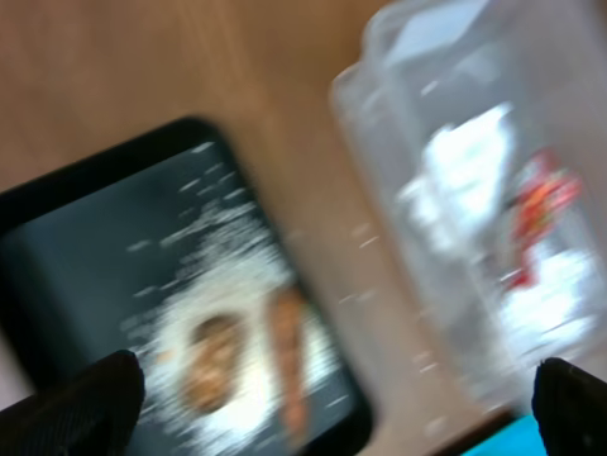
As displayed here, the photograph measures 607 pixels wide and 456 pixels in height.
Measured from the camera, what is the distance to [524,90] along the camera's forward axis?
0.375 m

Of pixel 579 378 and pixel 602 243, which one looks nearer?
pixel 579 378

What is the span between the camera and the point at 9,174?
31.4 centimetres

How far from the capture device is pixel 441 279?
33.7 cm

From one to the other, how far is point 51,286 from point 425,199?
288mm

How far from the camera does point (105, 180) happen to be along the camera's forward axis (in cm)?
31.5

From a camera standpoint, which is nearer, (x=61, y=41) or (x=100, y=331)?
(x=100, y=331)

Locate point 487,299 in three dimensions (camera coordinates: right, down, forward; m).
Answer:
(0.116, 0.045, 0.249)

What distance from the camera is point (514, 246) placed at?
31.1cm

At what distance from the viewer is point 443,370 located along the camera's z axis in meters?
0.345

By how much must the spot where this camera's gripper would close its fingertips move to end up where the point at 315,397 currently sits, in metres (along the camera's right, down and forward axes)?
(0.002, 0.098, 0.227)

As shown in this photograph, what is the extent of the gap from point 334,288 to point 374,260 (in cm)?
4.3

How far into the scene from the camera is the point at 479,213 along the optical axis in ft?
1.117

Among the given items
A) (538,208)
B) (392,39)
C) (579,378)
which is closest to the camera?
(579,378)

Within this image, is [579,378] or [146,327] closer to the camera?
[579,378]

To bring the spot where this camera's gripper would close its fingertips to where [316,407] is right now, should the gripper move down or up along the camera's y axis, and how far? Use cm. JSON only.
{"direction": "down", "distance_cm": 10.6}

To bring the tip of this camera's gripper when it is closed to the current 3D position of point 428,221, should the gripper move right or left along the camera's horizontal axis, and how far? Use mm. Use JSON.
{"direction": "right", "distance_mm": 96}

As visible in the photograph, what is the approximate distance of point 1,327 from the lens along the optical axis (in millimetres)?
296

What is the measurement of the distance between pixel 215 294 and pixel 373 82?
225 mm

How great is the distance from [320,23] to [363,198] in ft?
0.542

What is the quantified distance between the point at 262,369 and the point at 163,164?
174mm

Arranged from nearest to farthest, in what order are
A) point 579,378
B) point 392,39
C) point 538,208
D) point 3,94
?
point 579,378 < point 392,39 < point 3,94 < point 538,208

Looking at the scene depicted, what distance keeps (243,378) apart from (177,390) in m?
0.047

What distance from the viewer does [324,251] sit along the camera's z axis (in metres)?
0.343

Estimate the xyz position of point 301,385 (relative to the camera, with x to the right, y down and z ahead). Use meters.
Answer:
(-0.001, 0.122, 0.320)

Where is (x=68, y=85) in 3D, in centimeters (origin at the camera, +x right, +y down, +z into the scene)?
(-17.8, -10.9, 33.0)

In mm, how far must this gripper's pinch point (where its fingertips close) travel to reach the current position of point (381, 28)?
241
